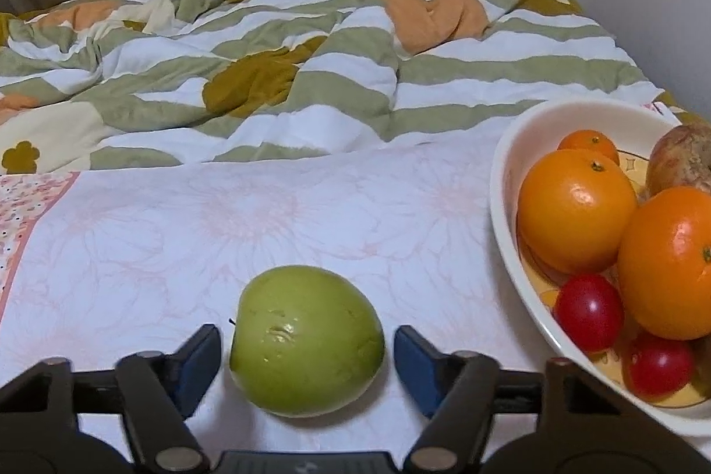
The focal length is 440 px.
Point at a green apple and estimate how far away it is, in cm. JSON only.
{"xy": [310, 346], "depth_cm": 12.3}
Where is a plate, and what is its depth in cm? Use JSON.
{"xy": [643, 128], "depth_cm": 20.7}
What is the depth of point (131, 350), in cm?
18.4
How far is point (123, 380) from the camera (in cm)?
8.3
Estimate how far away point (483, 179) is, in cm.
22.8
